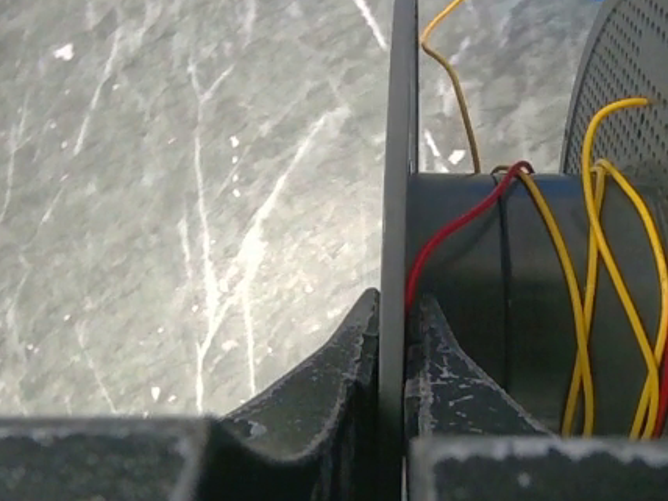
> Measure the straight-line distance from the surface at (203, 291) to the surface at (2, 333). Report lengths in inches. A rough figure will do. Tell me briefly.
5 inches
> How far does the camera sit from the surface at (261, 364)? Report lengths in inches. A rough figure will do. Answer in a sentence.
I'd estimate 14 inches.
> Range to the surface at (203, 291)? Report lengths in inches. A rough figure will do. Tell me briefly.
15 inches, roughly.
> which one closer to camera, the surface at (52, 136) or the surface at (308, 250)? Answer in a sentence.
That's the surface at (308, 250).
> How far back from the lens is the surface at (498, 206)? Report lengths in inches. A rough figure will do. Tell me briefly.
Roughly 6 inches from the viewpoint.
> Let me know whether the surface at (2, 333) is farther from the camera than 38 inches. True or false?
False
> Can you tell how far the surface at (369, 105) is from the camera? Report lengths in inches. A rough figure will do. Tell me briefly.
About 15 inches.
